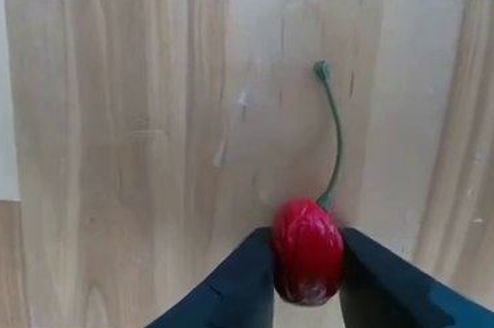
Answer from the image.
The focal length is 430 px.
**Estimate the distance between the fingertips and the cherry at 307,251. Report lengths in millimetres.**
15 mm

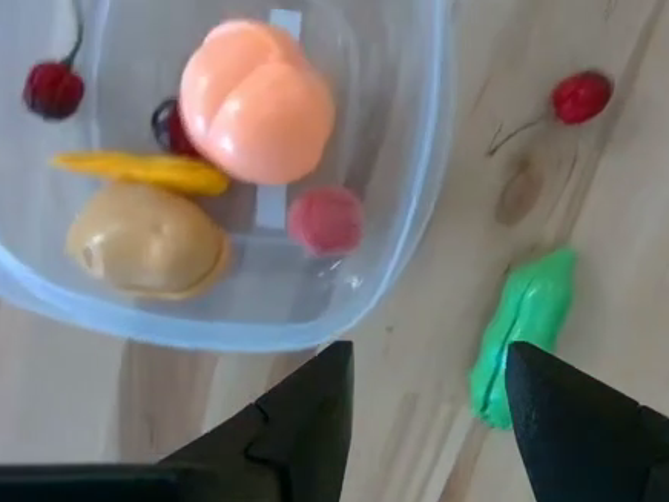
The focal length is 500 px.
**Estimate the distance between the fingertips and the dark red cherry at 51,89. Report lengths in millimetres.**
182 mm

